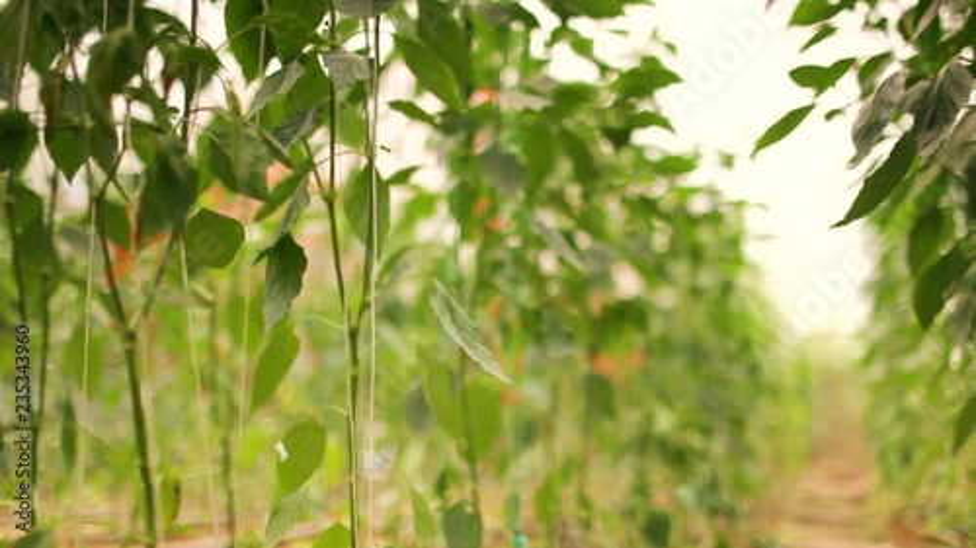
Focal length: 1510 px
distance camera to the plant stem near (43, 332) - 1.98 m
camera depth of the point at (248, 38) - 1.91 m
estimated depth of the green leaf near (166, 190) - 1.61 m
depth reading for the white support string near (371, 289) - 1.79 m
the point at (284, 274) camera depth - 1.79 m
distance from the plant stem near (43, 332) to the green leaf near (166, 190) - 0.47 m
